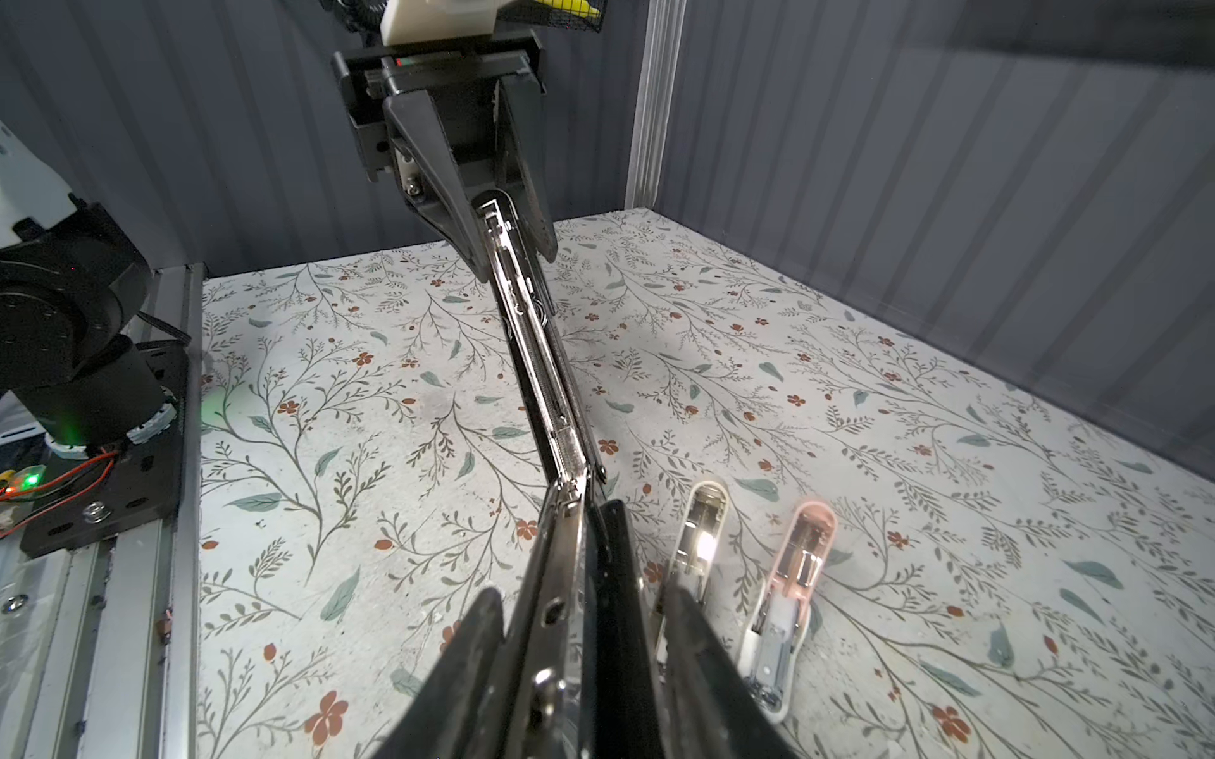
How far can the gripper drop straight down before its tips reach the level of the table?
161 mm.
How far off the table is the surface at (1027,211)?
146 mm.
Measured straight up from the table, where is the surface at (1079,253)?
123 mm.
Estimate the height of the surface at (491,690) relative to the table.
178 mm.
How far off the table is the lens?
258 mm.
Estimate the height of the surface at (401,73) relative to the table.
238 mm.
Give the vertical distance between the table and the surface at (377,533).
0 mm.
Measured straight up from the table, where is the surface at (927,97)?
227 mm.
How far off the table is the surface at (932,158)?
172 mm.
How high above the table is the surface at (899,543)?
0 mm.
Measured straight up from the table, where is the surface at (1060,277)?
99 mm.
